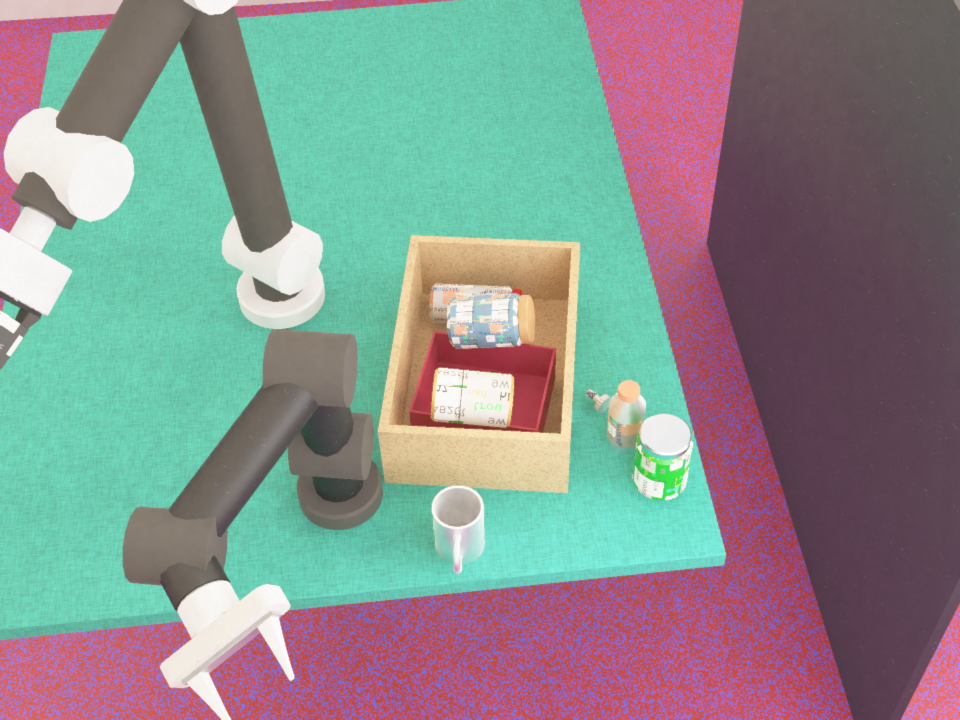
1. How wide should I open the fingers to get around the mug located at x=458, y=513, in centimeters?
6
2. For a two-finger grasp, how wide is the can located at x=472, y=397, in centimeters?
7
3. How long would the jar located at x=662, y=457 be if I held it up to a ruler, in centimeters?
12
4. Give me a length estimate for the can located at x=472, y=397. Give it in centimeters.
11
5. Hey, how wide's the jar located at x=662, y=457, in centimeters?
7
6. What distance is the mug located at x=458, y=513 from the camera at, in centimeters?
179
7. What is the length of the mug located at x=458, y=513 at its widest or tallest, whichever is longer, in centimeters?
12
